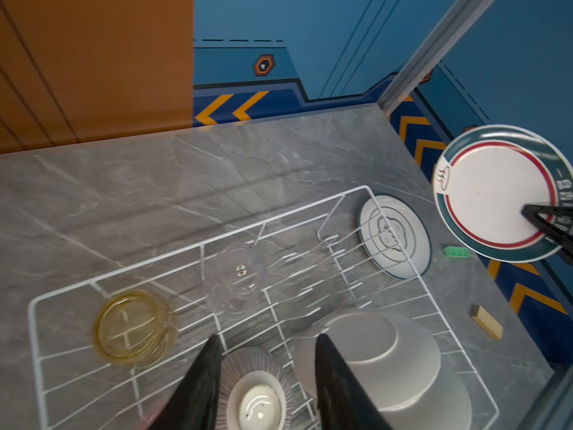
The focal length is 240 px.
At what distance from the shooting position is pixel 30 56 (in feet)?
0.892

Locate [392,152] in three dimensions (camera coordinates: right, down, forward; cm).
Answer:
(27.9, -15.8, 66.3)

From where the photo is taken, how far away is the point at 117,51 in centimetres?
31.5

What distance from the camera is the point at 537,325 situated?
618 mm

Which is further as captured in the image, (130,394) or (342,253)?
(342,253)

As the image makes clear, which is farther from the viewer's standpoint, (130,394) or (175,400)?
(130,394)

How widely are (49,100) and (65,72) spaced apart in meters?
0.054

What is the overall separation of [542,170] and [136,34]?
0.583 metres

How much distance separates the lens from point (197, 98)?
44.3cm

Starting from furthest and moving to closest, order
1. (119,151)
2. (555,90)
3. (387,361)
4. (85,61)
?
(555,90) > (119,151) > (85,61) > (387,361)

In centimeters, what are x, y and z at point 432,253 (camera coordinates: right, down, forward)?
(32.5, 8.1, 56.9)

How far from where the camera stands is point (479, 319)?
527 mm

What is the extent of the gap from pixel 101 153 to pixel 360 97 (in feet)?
2.142

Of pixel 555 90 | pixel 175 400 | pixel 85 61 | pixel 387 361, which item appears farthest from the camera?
pixel 555 90

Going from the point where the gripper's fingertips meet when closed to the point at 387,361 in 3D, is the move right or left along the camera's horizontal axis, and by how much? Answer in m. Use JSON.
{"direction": "right", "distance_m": 0.119}

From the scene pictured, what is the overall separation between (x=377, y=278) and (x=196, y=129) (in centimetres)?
45.4

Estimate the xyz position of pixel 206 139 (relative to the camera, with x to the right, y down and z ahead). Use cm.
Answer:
(-16.2, -14.2, 47.3)

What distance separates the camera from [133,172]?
39.5cm

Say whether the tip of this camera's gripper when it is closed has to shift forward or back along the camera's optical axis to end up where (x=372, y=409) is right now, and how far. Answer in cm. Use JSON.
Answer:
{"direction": "back", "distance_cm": 3.1}

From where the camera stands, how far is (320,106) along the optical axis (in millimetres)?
655

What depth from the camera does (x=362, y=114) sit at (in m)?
0.685

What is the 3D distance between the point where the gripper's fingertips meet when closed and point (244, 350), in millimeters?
255

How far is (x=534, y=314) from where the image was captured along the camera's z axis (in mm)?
618

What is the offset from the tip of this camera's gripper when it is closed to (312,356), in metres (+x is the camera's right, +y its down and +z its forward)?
(0.040, 0.119, 0.220)

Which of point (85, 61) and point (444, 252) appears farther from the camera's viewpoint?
point (444, 252)

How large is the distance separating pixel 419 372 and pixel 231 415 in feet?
0.676

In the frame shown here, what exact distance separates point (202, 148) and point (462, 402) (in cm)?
50.8
